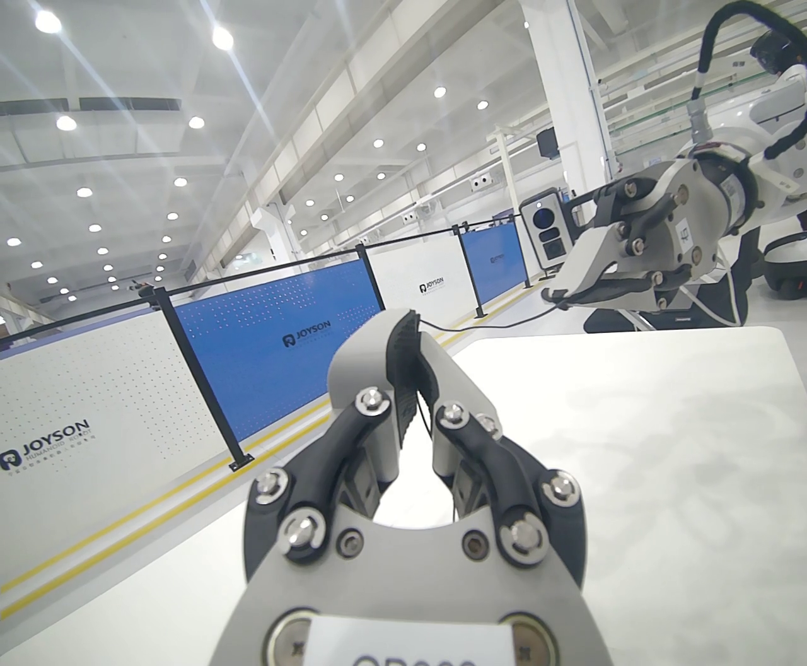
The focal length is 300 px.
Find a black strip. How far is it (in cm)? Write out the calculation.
Position in the image: (242, 458)
Endpoints: (153, 292), (243, 465)
Size in the image = √((243 - 153)² + (465 - 292)²) = 195 px
Actual size ≈ 114.4 cm
Distance from the camera = focal length × actual size / size in the image = 300 × 114.4 / 195 = 176.0 cm
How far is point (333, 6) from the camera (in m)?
3.547
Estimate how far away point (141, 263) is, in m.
5.757
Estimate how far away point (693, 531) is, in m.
0.211
